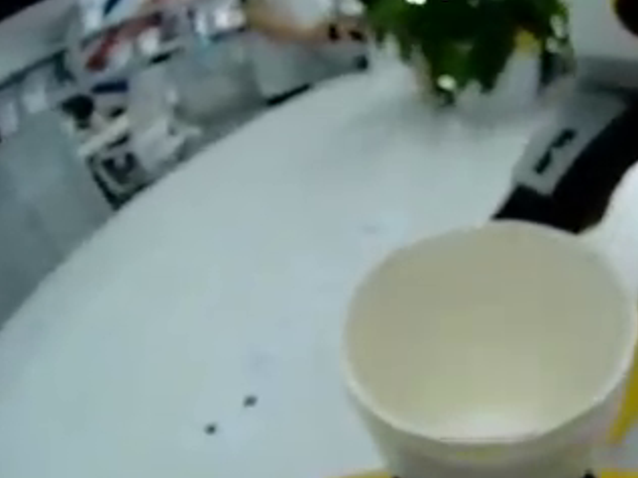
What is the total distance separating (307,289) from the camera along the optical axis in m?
0.357

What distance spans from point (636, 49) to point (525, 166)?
2.71 inches

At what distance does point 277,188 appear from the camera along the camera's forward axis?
57.8 centimetres

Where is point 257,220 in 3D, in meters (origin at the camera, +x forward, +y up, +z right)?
(0.507, 0.022, -0.074)

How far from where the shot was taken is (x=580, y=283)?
0.100 meters

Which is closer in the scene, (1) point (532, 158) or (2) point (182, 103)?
(1) point (532, 158)

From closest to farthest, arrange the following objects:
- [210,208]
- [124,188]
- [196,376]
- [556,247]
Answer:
[556,247], [196,376], [210,208], [124,188]

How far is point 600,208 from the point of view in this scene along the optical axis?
0.528ft

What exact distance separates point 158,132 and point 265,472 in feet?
7.856

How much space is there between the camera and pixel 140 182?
2.327m

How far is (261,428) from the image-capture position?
25.1 centimetres

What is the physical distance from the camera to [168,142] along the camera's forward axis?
2323mm

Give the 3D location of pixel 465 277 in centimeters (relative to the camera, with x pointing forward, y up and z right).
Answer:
(11.4, -1.1, 4.1)

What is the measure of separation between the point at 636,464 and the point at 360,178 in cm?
43.1

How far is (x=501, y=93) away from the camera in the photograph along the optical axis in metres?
0.567

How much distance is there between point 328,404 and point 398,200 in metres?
0.250

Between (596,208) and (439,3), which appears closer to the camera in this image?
(596,208)

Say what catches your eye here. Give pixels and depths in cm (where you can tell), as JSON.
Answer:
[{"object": "single paper cup", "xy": [493, 349]}, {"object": "potted plant", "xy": [465, 9], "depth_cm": 47.7}, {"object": "white table", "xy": [160, 400], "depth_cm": 30.4}]
